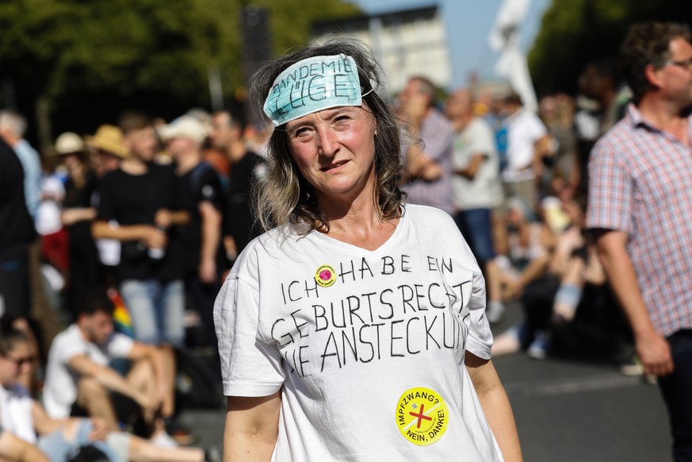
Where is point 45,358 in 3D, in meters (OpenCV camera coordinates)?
(-2.70, 1.14, 19.83)

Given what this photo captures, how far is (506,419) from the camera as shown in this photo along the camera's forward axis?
563 centimetres

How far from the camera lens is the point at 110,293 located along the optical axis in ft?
63.5

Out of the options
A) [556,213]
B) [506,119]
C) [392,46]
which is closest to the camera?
[556,213]

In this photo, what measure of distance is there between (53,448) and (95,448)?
23cm

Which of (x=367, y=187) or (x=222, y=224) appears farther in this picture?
(x=222, y=224)

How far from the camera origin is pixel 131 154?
53.1 feet

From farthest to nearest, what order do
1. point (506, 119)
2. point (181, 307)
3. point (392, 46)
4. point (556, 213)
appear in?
point (392, 46)
point (506, 119)
point (556, 213)
point (181, 307)

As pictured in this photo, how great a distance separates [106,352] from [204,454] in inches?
78.1

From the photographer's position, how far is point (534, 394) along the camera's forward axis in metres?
15.3

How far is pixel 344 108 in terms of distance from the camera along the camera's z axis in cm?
536

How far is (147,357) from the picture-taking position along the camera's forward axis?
1453cm

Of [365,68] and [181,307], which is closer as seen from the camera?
[365,68]

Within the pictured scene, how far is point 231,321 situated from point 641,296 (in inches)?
134

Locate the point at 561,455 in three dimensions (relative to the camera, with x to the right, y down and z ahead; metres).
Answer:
(1.21, 1.25, 12.34)

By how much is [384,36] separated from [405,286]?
42.3 m

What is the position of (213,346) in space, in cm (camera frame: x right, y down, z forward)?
(-115, 100, 1919)

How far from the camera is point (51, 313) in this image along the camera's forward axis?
2066cm

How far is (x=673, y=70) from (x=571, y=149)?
16201mm

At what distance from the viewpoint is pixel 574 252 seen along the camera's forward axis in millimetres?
18484

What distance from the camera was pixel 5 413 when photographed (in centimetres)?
1144

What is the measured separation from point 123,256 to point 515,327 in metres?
4.61
